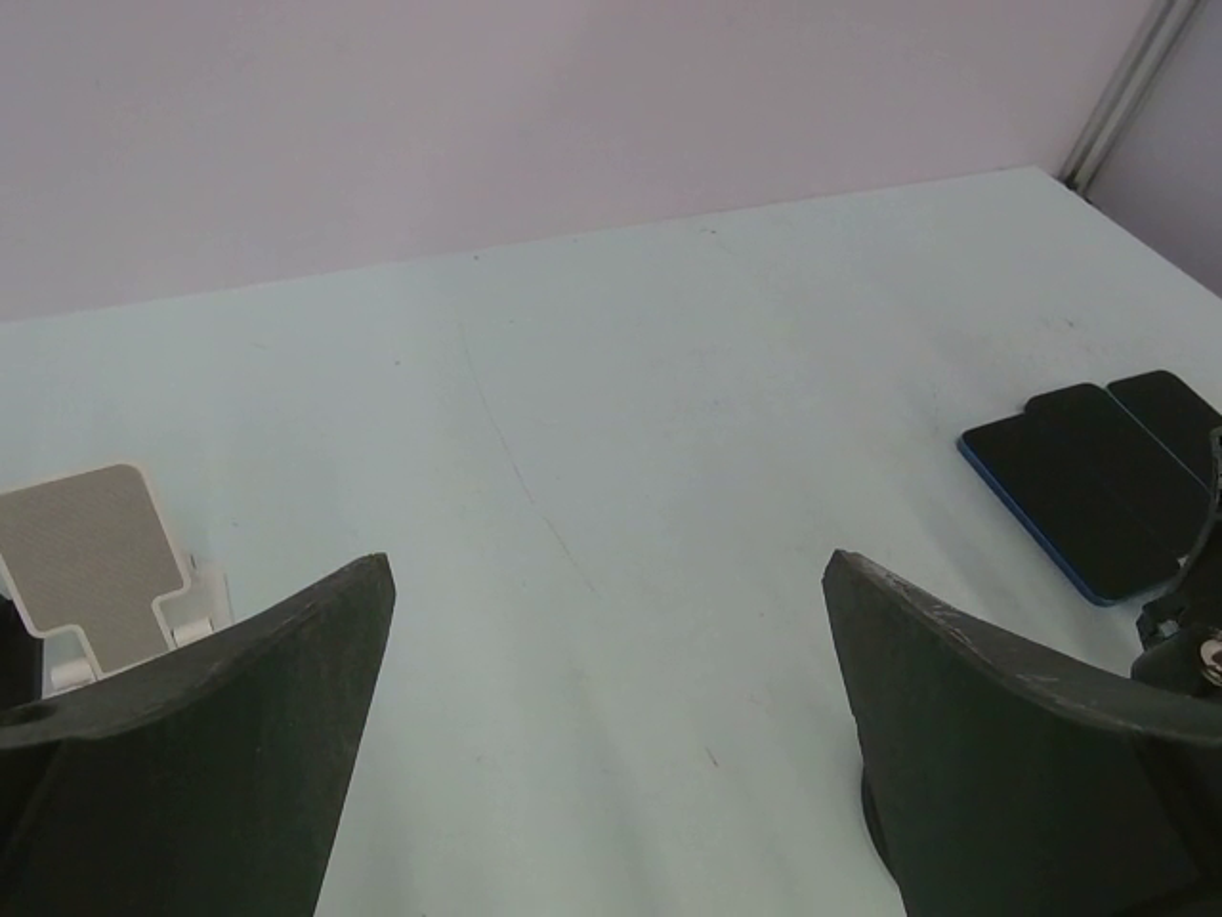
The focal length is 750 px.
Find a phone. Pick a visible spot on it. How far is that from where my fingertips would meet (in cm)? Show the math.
Where the fingertips would meet: at (608, 553), depth ≈ 14.9 cm
Phone: at (1110, 554), depth ≈ 47.4 cm
Ahead = object depth - fingertip depth = 47.4 - 14.9 = 32.5 cm
Right of the fingertips ≈ 31.8 cm
Down from the fingertips ≈ 4.0 cm
Distance = √(ahead² + right² + down²) = √(32.5² + 31.8² + 4.0²) = 45.6 cm
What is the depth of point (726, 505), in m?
0.485
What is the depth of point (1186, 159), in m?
0.735
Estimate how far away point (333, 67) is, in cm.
49.6
